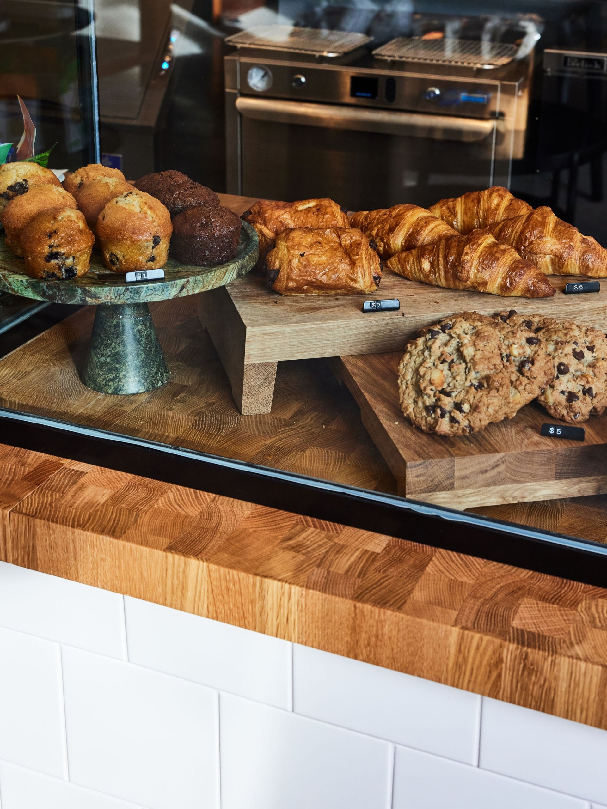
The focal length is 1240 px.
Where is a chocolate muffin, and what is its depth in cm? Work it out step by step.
Pixel: (176, 191)
Opposite edges: (137, 180), (218, 202)
Size in pixels = sqrt((218 - 137)^2 + (202 - 180)^2) = 84 px
Real size ≈ 7.8 cm
Depth = focal length * real size / size in pixels = 1240 * 7.8 / 84 = 115.1 cm
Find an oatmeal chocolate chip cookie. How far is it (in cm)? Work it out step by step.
Pixel: (456, 377)
Opposite edges: (432, 432), (482, 315)
Size in pixels = sqrt((482 - 432)^2 + (432 - 315)^2) = 127 px
Real size ≈ 10.4 cm
Depth = focal length * real size / size in pixels = 1240 * 10.4 / 127 = 101.5 cm
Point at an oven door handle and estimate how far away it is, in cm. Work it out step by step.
Pixel: (365, 120)
Opposite edges: (236, 105), (493, 129)
Size in pixels = sqrt((493 - 236)^2 + (129 - 105)^2) = 258 px
Real size ≈ 41.7 cm
Depth = focal length * real size / size in pixels = 1240 * 41.7 / 258 = 200.4 cm
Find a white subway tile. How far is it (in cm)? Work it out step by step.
Pixel: (385, 703)
Opposite edges: (293, 674), (477, 734)
Size in pixels = sqrt((477 - 293)^2 + (734 - 674)^2) = 194 px
Real size ≈ 16.4 cm
Depth = focal length * real size / size in pixels = 1240 * 16.4 / 194 = 104.8 cm
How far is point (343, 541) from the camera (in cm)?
103.8
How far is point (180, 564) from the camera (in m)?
1.033
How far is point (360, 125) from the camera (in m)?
2.014
